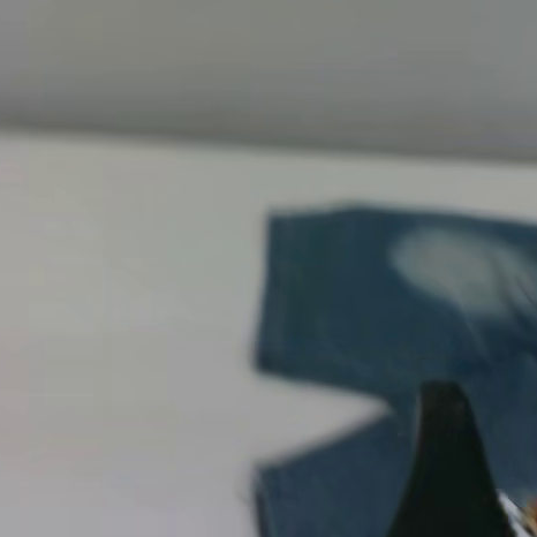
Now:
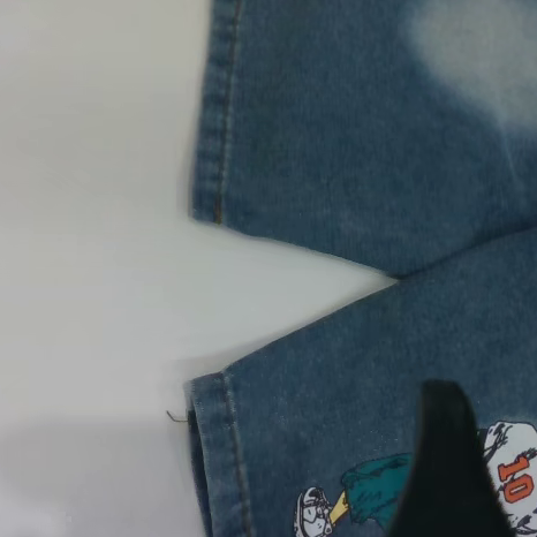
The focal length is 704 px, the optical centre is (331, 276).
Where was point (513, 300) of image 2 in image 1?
[483, 412]
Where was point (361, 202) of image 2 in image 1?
[370, 356]
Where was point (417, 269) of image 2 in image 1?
[412, 396]
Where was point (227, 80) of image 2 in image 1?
[280, 292]
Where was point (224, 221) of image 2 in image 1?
[280, 371]
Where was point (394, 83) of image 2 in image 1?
[387, 288]
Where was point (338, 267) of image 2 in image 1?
[357, 397]
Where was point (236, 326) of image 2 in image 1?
[290, 434]
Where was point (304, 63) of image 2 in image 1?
[328, 280]
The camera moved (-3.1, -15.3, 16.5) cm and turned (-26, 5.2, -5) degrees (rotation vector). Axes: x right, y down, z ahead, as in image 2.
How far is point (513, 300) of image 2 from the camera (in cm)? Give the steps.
In image 1: (483, 412)
Lens distortion: small
Corrected for the turn = (483, 412) rotated by (26, -5.2, 5) degrees = (420, 97)
Shift in y = 97 - 300 = -203 px
Pixels from centre = 97 - 276 = -179 px
Depth = (focal length × move down - pixels from centre × move ahead) / shift = (704 × (-15.3) - (-179) × 16.5) / (-203) = (-10771.2 - (-2953.5)) / (-203) = -7817.7 / (-203) = 38.5 cm
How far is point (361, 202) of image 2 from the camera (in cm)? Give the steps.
In image 1: (370, 356)
Lens distortion: small
Corrected for the turn = (370, 356) rotated by (26, -5.2, 5) degrees = (313, 27)
Shift in y = 27 - 202 = -175 px
Pixels from centre = 27 - 276 = -249 px
Depth = (focal length × move down - pixels from centre × move ahead) / shift = (704 × (-15.3) - (-249) × 16.5) / (-175) = (-10771.2 - (-4108.5)) / (-175) = -6662.7 / (-175) = 38.1 cm
